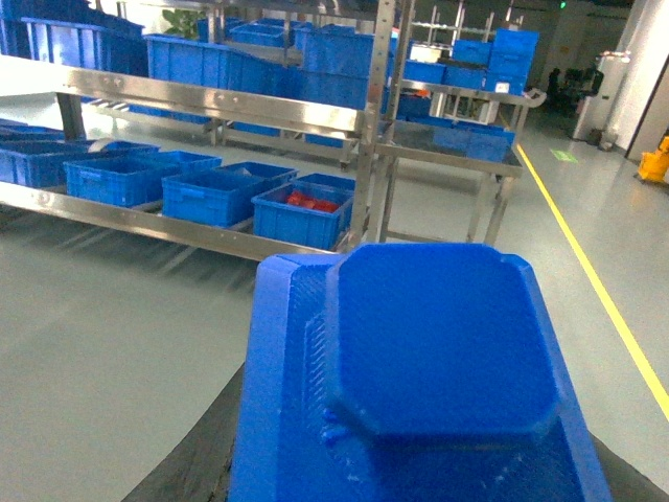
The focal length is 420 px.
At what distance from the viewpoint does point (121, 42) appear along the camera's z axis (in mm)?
1605

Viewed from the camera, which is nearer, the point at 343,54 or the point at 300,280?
the point at 300,280

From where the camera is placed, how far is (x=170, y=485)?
6.6 centimetres

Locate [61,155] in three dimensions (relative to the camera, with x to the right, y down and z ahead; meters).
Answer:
(-1.299, -0.484, 1.936)

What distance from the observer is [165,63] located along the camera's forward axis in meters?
1.547

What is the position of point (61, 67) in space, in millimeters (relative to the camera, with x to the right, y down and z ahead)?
(-1043, -714, 1556)

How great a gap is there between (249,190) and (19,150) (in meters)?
1.142

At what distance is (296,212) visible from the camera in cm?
165.4

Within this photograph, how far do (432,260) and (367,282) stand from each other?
0.011 m

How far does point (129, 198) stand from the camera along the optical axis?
182.2 centimetres

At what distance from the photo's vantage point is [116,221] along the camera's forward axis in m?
1.814

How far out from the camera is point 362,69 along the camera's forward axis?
1.798 meters

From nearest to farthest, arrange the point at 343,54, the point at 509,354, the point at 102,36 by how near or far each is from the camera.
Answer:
1. the point at 509,354
2. the point at 102,36
3. the point at 343,54

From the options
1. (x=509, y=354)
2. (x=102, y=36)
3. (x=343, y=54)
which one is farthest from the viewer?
(x=343, y=54)

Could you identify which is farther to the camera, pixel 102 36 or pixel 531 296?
pixel 102 36

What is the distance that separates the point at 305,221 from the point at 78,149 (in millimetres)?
1475

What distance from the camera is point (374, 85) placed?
1.451 meters

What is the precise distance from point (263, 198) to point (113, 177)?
2.094 ft

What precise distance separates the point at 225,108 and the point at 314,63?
568 millimetres

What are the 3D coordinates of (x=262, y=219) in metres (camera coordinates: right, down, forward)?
(-0.323, -0.165, 1.698)

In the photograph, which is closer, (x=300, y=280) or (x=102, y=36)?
(x=300, y=280)

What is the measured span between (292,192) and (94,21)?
49.30 inches

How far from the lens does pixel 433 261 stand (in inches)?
2.55
